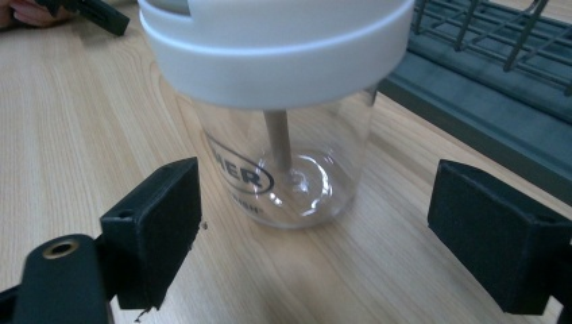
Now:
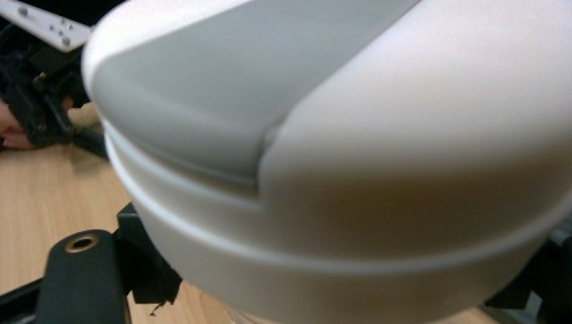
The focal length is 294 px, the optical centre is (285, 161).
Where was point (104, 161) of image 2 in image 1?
[112, 36]
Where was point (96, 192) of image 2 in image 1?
[105, 60]
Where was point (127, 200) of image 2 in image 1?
[134, 65]
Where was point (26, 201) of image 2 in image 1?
[39, 66]
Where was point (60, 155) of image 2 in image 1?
[69, 33]
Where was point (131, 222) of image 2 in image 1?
moved
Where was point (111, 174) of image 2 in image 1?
[119, 46]
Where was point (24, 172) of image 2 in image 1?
[36, 44]
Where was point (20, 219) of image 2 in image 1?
[35, 79]
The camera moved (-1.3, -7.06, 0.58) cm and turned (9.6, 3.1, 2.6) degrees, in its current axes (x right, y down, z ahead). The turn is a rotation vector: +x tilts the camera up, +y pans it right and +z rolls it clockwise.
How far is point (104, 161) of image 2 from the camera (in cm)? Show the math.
Same point in image 1: (112, 36)
Lens distortion: small
Corrected for the turn = (112, 36) rotated by (-9.6, -3.1, -2.6) degrees = (95, 96)
Shift in y = 96 - 161 = -65 px
Pixels from centre = 96 - 161 = -65 px
Depth = (focal length * move down - pixels from centre * move ahead) / shift = (294 * (-7.06) - (-65) * 0.58) / (-65) = (-2075.64 - (-37.7)) / (-65) = -2037.94 / (-65) = 31.4 cm
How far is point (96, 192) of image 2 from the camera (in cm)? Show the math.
Same point in image 1: (105, 60)
Lens distortion: small
Corrected for the turn = (105, 60) rotated by (-9.6, -3.1, -2.6) degrees = (87, 118)
Shift in y = 118 - 192 = -74 px
Pixels from centre = 118 - 161 = -43 px
Depth = (focal length * move down - pixels from centre * move ahead) / shift = (294 * (-7.06) - (-43) * 0.58) / (-74) = (-2075.64 - (-24.94)) / (-74) = -2050.7 / (-74) = 27.7 cm
